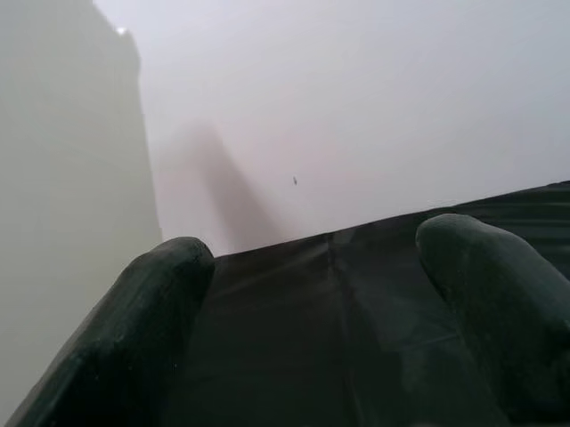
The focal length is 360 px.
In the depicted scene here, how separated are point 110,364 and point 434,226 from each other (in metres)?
0.08

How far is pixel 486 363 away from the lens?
71 mm

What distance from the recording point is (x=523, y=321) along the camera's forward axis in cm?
6.2

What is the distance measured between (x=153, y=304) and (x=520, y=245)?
0.243 feet

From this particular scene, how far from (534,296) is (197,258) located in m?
0.07

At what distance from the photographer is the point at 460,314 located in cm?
8.0

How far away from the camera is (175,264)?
0.263 ft

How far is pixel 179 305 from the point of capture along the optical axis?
80 millimetres

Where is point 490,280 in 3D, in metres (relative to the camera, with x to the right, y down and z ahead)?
(0.040, 0.014, 0.071)

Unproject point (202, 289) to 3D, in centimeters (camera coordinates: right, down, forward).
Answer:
(-2.2, 2.1, 9.6)

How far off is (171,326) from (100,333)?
18 millimetres

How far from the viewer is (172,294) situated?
76 millimetres

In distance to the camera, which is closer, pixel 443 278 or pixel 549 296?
pixel 549 296

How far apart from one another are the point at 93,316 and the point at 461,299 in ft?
0.25

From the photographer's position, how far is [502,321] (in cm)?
6.6

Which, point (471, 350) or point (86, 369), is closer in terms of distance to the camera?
point (86, 369)

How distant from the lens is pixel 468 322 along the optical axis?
77mm

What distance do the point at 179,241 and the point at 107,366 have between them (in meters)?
0.04

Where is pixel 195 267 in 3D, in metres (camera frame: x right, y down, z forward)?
(-0.022, 0.014, 0.089)

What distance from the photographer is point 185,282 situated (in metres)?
0.08
